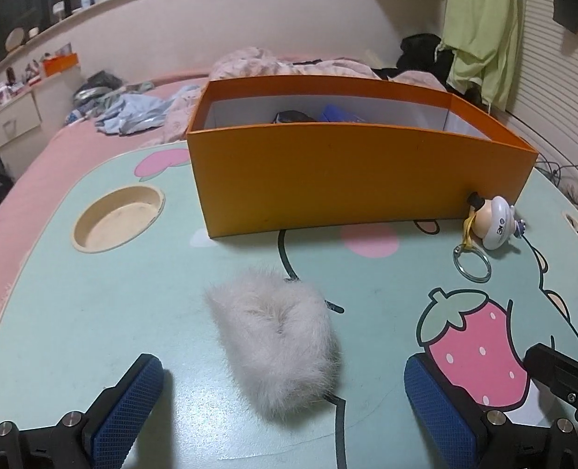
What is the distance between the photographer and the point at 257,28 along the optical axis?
1.066 m

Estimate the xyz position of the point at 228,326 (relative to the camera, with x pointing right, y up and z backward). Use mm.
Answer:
(-20, -31, -92)

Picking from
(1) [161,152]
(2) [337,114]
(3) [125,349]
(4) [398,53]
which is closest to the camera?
(3) [125,349]

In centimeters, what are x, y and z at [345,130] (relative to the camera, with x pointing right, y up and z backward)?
(2.6, 4.9, -12.5)

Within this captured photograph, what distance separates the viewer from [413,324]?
12.0 cm

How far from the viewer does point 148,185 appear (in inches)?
8.21

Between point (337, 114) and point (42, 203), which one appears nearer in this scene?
point (337, 114)

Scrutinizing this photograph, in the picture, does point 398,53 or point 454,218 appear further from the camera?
point 398,53

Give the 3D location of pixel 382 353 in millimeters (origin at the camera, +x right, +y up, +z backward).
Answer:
(40, -50, -110)

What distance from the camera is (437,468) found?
0.070m

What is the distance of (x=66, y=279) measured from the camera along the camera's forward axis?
13.9 cm

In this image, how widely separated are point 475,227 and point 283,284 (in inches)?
5.42

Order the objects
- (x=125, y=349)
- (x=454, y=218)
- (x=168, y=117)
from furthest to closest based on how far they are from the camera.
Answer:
(x=168, y=117) → (x=454, y=218) → (x=125, y=349)

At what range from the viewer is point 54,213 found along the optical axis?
0.194 metres

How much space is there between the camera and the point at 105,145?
722mm

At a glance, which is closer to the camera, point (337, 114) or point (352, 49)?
point (337, 114)

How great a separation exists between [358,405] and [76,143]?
3.706 ft

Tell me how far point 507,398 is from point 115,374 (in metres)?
0.180

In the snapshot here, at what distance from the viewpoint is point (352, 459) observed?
0.077 meters

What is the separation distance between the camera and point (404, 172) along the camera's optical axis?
0.481 feet

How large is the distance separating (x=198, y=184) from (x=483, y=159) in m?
0.166

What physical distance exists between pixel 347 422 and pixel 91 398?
110 millimetres

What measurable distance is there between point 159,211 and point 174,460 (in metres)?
0.153
